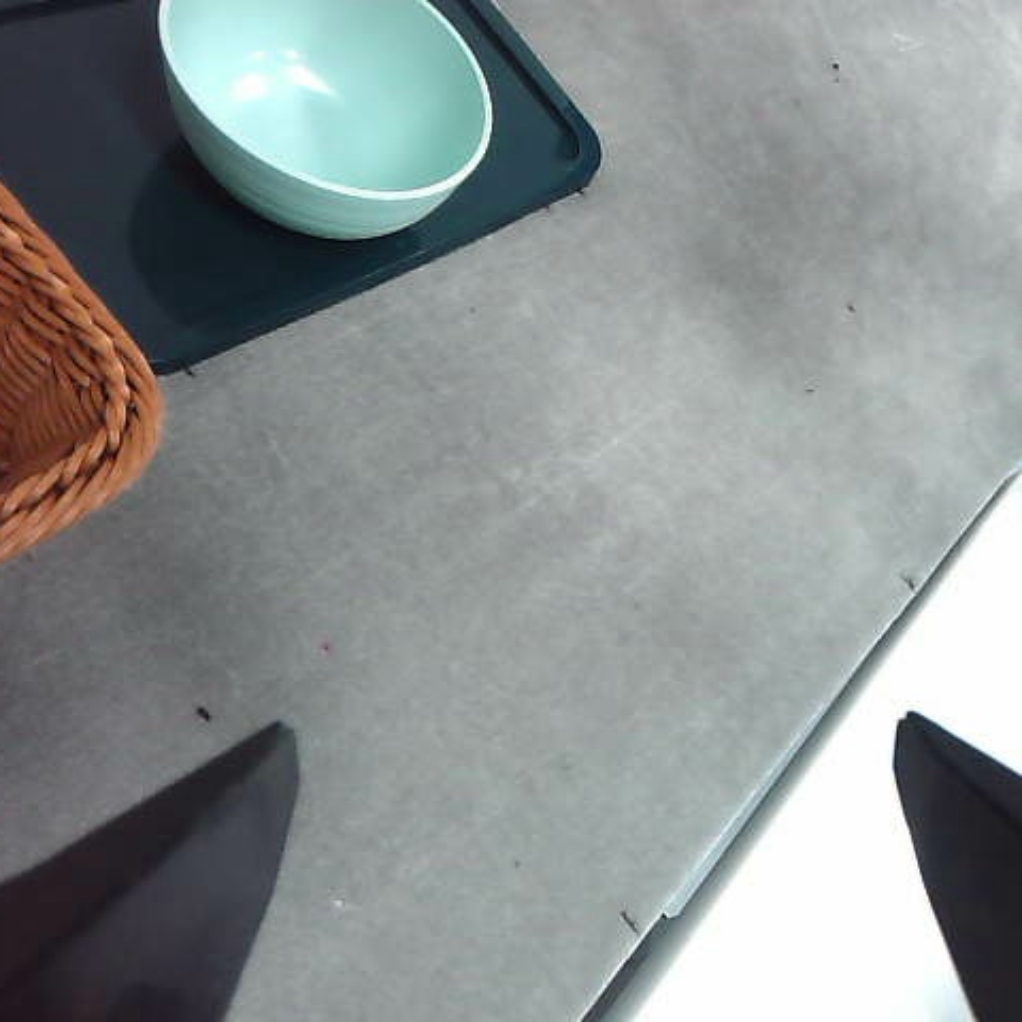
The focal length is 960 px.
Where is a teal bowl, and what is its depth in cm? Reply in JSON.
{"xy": [339, 116], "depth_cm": 41.4}
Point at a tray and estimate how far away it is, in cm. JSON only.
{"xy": [56, 90], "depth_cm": 36.4}
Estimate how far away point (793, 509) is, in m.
0.456
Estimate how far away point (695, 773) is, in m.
0.375
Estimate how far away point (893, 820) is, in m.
0.408
